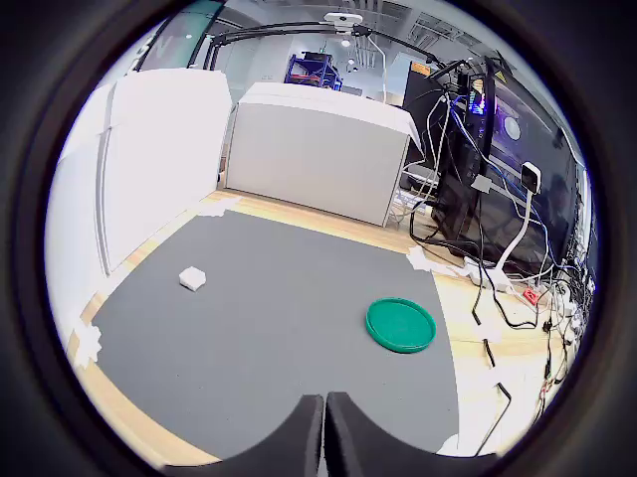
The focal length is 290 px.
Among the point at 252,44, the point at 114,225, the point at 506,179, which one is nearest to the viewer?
the point at 114,225

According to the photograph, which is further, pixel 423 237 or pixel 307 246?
pixel 423 237

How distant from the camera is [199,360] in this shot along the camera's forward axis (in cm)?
20.0

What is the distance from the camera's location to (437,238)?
0.557m

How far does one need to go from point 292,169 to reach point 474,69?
19.21 inches

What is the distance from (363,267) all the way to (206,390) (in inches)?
11.00

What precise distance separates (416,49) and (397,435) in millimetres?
628

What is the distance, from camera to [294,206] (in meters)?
0.541

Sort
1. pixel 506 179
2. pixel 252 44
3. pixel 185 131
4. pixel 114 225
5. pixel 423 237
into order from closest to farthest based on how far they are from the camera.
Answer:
pixel 114 225
pixel 185 131
pixel 506 179
pixel 423 237
pixel 252 44

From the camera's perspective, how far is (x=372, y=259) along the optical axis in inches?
16.38

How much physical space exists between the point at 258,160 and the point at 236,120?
102mm

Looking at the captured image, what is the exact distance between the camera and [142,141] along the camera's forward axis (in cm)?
25.0

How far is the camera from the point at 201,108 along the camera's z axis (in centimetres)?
36.9

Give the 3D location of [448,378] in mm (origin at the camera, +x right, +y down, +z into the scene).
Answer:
(131, 136, 226)

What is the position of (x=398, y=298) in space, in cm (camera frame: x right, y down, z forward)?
(9.3, 6.3, 32.9)

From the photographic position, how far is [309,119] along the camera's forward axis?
46.4 centimetres

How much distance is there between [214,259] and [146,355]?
18.0 cm

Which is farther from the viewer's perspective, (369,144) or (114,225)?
(369,144)

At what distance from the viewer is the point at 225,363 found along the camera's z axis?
8.14 inches

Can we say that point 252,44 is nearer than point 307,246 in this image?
No

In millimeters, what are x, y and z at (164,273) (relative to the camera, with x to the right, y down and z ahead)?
(-188, 33, 284)

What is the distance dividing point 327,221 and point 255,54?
4.433 m

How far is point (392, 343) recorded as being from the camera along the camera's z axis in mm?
261
